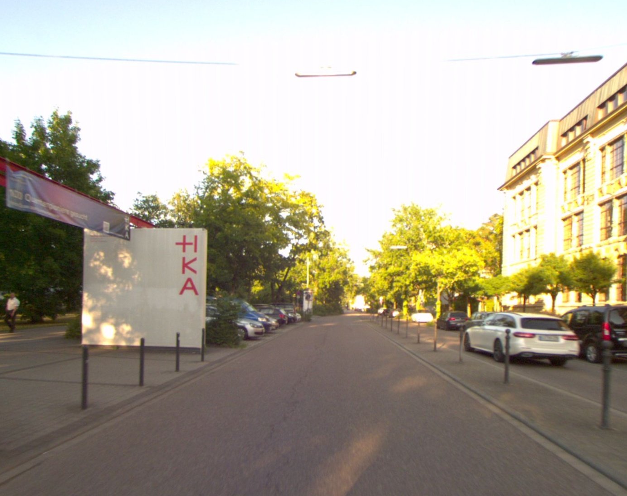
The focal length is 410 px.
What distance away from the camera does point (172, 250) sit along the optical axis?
1316 centimetres

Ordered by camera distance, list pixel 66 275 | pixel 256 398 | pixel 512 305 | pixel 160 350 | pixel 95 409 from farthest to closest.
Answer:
1. pixel 512 305
2. pixel 66 275
3. pixel 160 350
4. pixel 256 398
5. pixel 95 409

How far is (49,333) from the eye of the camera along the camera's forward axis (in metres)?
17.5

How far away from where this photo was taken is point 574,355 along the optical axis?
9635 millimetres

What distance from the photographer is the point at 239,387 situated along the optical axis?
8339mm

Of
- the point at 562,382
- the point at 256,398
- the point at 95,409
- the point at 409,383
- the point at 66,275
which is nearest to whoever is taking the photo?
the point at 95,409

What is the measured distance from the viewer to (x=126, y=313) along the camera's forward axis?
13.0 meters

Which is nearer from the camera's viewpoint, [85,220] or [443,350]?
[85,220]

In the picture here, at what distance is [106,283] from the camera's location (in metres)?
13.2

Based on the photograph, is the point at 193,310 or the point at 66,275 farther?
the point at 66,275

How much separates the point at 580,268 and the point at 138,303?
82.8 feet

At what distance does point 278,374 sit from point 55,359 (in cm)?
634

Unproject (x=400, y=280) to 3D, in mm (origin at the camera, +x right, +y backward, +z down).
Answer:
(10739, -51967, 4223)

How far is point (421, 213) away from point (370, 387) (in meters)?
43.6

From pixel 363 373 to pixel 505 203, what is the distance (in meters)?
48.8

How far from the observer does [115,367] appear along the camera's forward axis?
33.2 ft

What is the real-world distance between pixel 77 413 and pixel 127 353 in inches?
285

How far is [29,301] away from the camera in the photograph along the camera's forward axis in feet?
84.3

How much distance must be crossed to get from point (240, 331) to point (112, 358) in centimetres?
649

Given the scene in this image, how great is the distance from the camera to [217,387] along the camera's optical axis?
8.36 m

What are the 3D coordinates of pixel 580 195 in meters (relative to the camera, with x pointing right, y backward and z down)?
(23.32, -37.74, -4.38)

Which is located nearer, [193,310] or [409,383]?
[409,383]

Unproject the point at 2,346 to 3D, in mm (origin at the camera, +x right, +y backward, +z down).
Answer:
(-10304, -13082, 3249)
